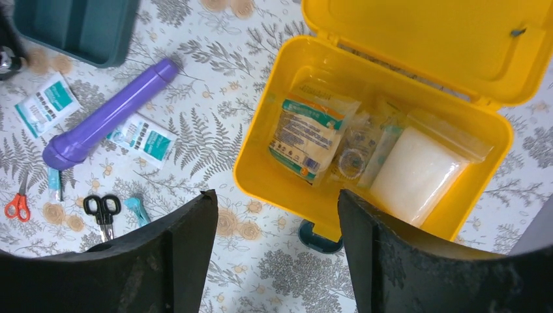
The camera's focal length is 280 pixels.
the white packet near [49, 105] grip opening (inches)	2.2
